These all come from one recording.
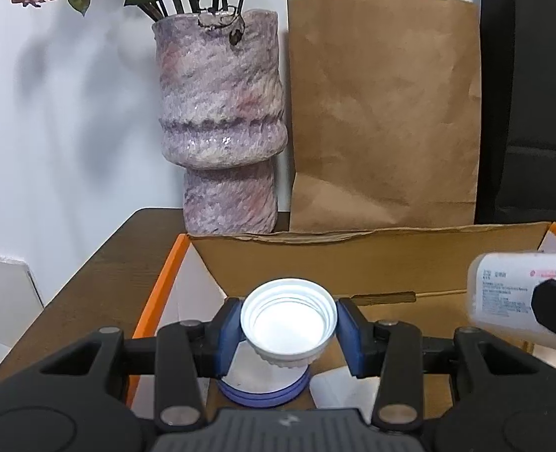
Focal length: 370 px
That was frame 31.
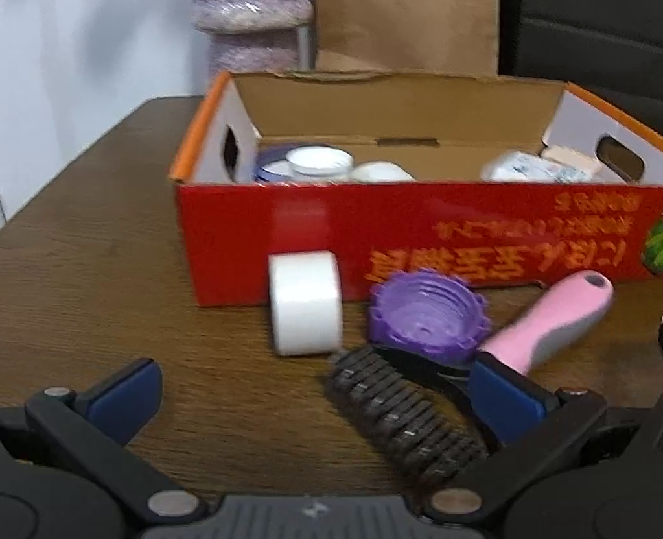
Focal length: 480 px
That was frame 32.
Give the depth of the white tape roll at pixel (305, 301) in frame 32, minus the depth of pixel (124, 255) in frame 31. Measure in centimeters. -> -20.2 cm
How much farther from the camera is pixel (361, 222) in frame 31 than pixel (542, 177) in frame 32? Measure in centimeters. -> 11.4 cm
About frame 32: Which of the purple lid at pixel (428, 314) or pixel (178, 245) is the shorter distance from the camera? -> the purple lid at pixel (428, 314)
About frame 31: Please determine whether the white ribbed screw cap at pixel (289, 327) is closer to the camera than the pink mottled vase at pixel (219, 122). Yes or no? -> yes
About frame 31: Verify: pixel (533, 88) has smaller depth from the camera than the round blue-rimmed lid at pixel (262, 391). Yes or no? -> no
